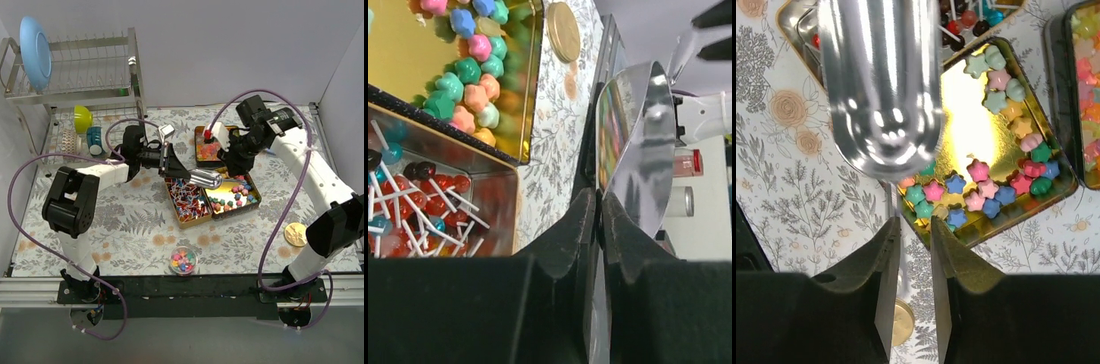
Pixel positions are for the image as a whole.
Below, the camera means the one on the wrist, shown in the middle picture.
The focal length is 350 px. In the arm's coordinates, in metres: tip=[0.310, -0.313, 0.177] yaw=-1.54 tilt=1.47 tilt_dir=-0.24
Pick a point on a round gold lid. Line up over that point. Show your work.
Round gold lid: pixel (562, 31)
Spot straight below the gripper: (372, 219)
Gap right in the image ≈ 0.194 m
Gap up in the image ≈ 0.304 m
Image right, in the arm's axes = (cos(yaw), sin(yaw)) = (cos(-1.54), sin(-1.54)) = (0.031, -1.000)
Image up, in the arm's axes = (-sin(yaw), cos(yaw)) = (1.000, 0.031)
Move = gap right × image right + gap up × image up = 0.194 × (0.031, -1.000) + 0.304 × (1.000, 0.031) = (0.310, -0.185) m
Goal = tip + move = (0.310, -0.313) + (0.310, -0.185) = (0.620, -0.498) m
Length of the move = √(0.310² + (-0.185)²) = 0.361 m
Lined up before the move (within 0.02 m)? 0.361 ≥ 0.02, so no
